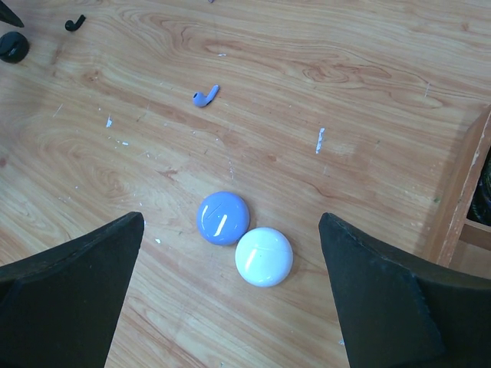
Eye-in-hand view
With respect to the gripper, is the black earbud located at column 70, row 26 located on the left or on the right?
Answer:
left
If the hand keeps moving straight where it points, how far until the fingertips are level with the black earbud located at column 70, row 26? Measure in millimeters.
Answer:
367
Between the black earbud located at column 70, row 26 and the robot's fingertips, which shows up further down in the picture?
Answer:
the robot's fingertips
